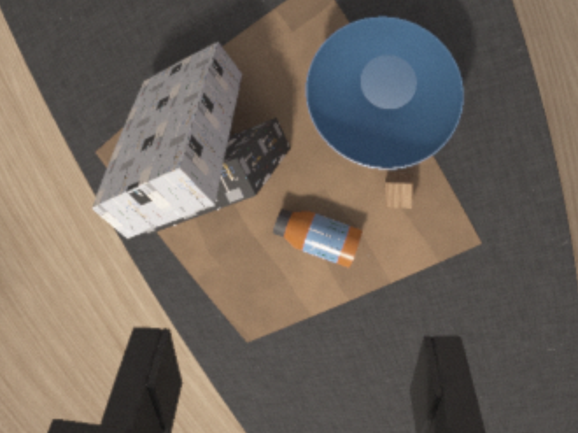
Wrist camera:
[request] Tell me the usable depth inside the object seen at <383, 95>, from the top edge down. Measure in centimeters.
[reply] 5.7 cm.
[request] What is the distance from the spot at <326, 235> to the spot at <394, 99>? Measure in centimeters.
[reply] 15.8 cm.
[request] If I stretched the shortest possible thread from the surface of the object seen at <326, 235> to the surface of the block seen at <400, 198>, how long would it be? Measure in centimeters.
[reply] 4.3 cm.
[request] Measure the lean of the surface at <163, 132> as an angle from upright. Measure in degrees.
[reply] 25 deg.
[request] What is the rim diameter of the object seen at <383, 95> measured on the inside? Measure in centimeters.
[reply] 13.6 cm.
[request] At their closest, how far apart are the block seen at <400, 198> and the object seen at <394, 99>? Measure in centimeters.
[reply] 3.7 cm.
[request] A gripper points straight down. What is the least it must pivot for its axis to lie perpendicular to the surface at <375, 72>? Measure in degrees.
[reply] 1 deg.
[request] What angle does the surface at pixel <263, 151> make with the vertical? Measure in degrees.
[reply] 0 deg.
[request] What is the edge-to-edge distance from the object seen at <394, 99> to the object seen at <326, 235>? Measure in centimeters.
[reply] 9.6 cm.
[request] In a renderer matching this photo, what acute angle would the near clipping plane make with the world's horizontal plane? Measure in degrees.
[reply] 31 deg.
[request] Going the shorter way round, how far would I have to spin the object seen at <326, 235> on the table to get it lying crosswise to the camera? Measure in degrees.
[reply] 15 deg.
